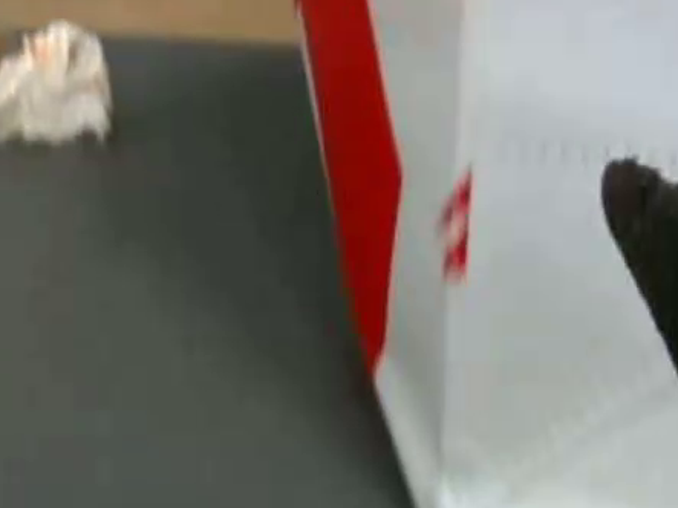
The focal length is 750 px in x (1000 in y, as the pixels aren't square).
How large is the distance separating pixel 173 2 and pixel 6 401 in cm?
44.0

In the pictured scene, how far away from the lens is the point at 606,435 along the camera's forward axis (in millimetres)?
220

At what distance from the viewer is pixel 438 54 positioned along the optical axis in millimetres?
200

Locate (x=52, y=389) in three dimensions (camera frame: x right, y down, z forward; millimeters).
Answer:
(-118, 42, 296)

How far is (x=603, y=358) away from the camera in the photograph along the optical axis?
0.700 ft

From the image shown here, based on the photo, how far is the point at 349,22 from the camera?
0.219m

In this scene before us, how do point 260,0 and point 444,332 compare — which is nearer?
point 444,332

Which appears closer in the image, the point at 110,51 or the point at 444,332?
the point at 444,332

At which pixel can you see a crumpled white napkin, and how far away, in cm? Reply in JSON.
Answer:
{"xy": [49, 84], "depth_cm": 45.4}

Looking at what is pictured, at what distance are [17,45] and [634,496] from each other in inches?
17.39

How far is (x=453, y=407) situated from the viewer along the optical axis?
223mm

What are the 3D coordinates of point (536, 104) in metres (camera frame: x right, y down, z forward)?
(0.049, -0.029, 0.196)

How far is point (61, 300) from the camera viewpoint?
13.44 inches

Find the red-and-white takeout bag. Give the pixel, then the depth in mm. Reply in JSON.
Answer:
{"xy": [649, 84], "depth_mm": 191}

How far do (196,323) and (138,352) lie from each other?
0.029 meters

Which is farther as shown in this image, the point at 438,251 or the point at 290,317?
the point at 290,317

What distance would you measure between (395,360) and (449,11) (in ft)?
0.287

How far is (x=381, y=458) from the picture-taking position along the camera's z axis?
0.271 m

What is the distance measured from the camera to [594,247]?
204 mm
